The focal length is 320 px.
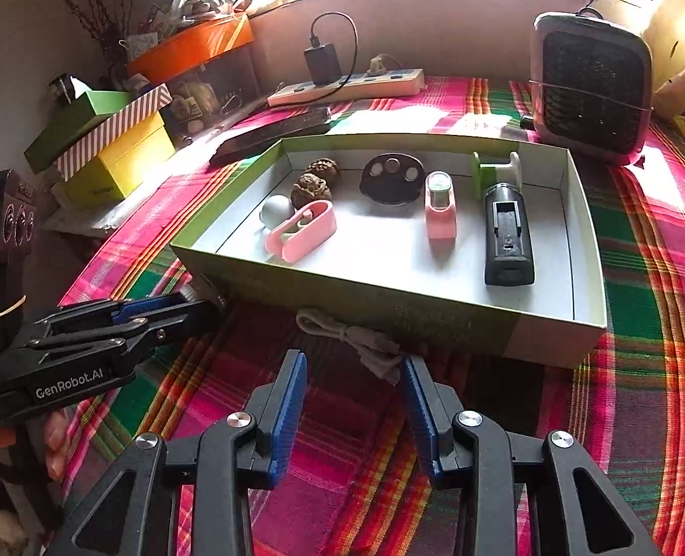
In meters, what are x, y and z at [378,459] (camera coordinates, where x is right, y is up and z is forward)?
(0.014, -0.073, 0.112)

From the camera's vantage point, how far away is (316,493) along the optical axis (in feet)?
0.351

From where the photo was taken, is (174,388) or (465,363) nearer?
(465,363)

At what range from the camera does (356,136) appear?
23.1cm

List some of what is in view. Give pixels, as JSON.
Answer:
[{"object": "bundled grey cable", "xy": [352, 338]}]

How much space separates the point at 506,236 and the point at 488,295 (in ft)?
0.104

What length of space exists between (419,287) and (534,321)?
0.071 metres

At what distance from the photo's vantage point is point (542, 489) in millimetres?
54

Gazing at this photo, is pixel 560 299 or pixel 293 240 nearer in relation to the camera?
pixel 560 299

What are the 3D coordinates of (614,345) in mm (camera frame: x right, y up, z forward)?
(133, -33, 108)

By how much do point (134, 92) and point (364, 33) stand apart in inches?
18.43

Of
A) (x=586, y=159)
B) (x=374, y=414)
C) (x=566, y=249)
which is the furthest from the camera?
(x=586, y=159)

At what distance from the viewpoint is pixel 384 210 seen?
0.689 ft

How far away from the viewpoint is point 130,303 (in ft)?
0.527

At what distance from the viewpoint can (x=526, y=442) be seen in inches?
2.64

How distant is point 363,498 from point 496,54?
0.607 metres

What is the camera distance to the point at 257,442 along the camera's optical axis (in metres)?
0.072

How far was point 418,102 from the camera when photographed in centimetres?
35.8
